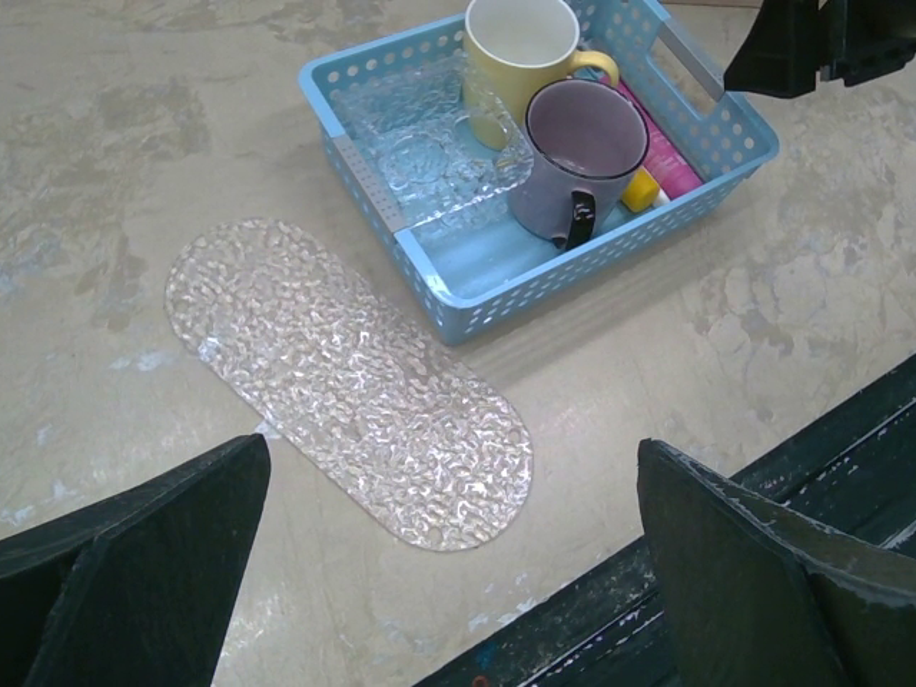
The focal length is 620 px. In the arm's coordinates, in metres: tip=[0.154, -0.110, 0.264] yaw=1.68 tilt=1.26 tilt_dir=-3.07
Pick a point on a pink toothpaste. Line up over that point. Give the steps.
Pink toothpaste: at (664, 163)
Going straight down, the gripper lands at: (409, 552)
Error right in the picture ≈ 0.191 m
Error up in the picture ≈ 0.303 m
Picture right, in the arm's axes = (cos(yaw), sin(yaw)) = (cos(1.68), sin(1.68)) = (-0.109, 0.994)
Picture up, in the arm's axes = (-sin(yaw), cos(yaw)) = (-0.994, -0.109)
Move = error right * picture right + error up * picture up = 0.191 * (-0.109, 0.994) + 0.303 * (-0.994, -0.109) = (-0.322, 0.157) m
New position = tip + move = (0.154, -0.110) + (-0.322, 0.157) = (-0.168, 0.047) m
Distance to move = sqrt((-0.322)^2 + 0.157^2) = 0.358 m
Lined up before moving (within 0.02 m)? 0.358 >= 0.02, so no
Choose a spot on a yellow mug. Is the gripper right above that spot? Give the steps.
Yellow mug: at (521, 32)
Going straight down, the gripper lands at: (409, 552)
Error right in the picture ≈ 0.059 m
Error up in the picture ≈ 0.356 m
Picture right, in the arm's axes = (cos(yaw), sin(yaw)) = (cos(1.68), sin(1.68)) = (-0.109, 0.994)
Picture up, in the arm's axes = (-sin(yaw), cos(yaw)) = (-0.994, -0.109)
Move = error right * picture right + error up * picture up = 0.059 * (-0.109, 0.994) + 0.356 * (-0.994, -0.109) = (-0.360, 0.020) m
New position = tip + move = (0.154, -0.110) + (-0.360, 0.020) = (-0.206, -0.090) m
Distance to move = sqrt((-0.360)^2 + 0.020^2) = 0.361 m
Lined up (within 0.02 m)? 0.361 >= 0.02, so no
